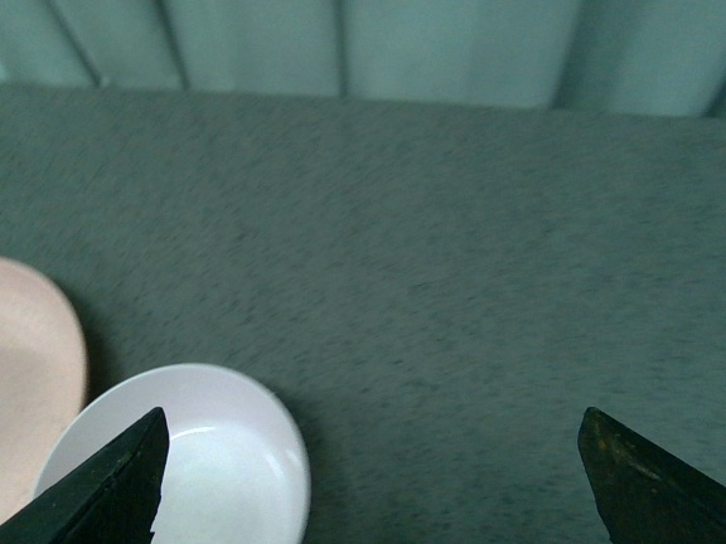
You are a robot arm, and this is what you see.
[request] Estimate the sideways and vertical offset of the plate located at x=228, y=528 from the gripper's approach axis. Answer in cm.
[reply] Left: 5.3 centimeters, down: 14.0 centimeters.
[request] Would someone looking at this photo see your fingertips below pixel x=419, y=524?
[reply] No.
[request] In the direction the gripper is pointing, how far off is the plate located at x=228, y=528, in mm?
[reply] 77 millimeters.
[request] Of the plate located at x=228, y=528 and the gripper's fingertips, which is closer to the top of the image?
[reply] The gripper's fingertips.
